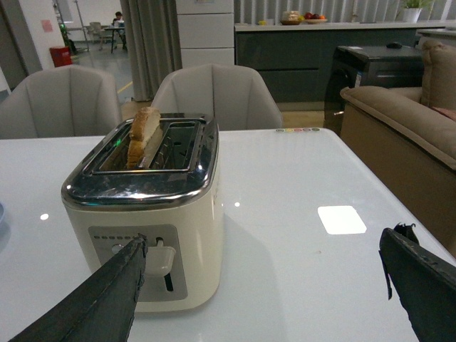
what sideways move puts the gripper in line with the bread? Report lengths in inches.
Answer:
Looks like 4.4 inches to the left.
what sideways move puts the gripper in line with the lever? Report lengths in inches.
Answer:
Looks like 2.8 inches to the left.
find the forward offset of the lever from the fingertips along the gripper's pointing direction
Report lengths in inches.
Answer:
I'd say 4.3 inches.
